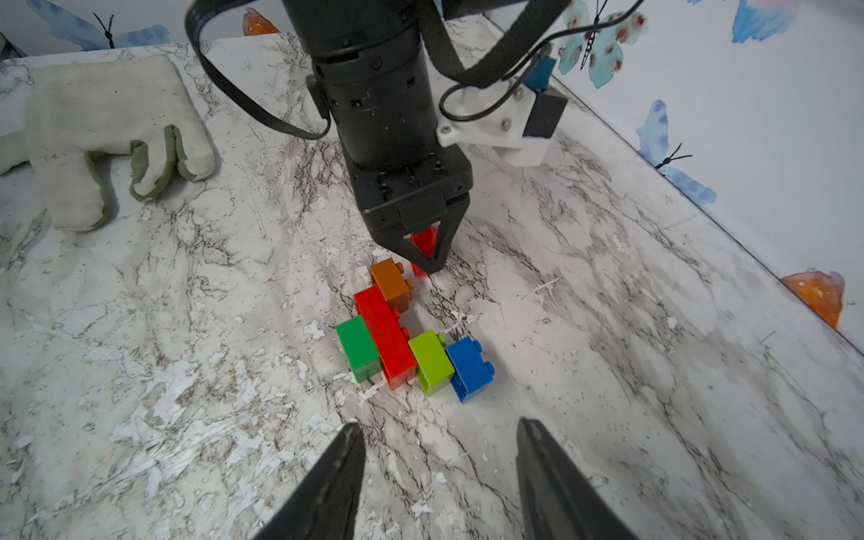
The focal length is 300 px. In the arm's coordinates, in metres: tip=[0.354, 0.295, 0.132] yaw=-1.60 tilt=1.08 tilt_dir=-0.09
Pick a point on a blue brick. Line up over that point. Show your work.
Blue brick: pixel (475, 372)
Spot straight below the gripper: (413, 468)
Error right in the picture ≈ 0.037 m
Error up in the picture ≈ 0.049 m
Picture right, in the arm's axes = (cos(yaw), sin(yaw)) = (cos(-1.60), sin(-1.60)) = (-0.029, -1.000)
Picture up, in the arm's axes = (-sin(yaw), cos(yaw)) = (1.000, -0.029)
Move = error right × picture right + error up × picture up = 0.037 × (-0.029, -1.000) + 0.049 × (1.000, -0.029) = (0.048, -0.038) m
Goal = tip + move = (0.354, 0.295) + (0.048, -0.038) = (0.402, 0.257) m
Distance to move = √(0.048² + (-0.038)²) = 0.061 m
Lined up before the move (within 0.02 m)? 0.061 ≥ 0.02, so no
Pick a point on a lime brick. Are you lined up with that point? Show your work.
Lime brick: pixel (427, 345)
Spot straight below the gripper: (413, 468)
Error right in the picture ≈ 0.005 m
Error up in the picture ≈ 0.064 m
Picture right, in the arm's axes = (cos(yaw), sin(yaw)) = (cos(-1.60), sin(-1.60)) = (-0.029, -1.000)
Picture up, in the arm's axes = (-sin(yaw), cos(yaw)) = (1.000, -0.029)
Move = error right × picture right + error up × picture up = 0.005 × (-0.029, -1.000) + 0.064 × (1.000, -0.029) = (0.064, -0.007) m
Goal = tip + move = (0.354, 0.295) + (0.064, -0.007) = (0.418, 0.288) m
Distance to move = √(0.064² + (-0.007)²) = 0.064 m
Lined up (within 0.02 m)? 0.064 ≥ 0.02, so no
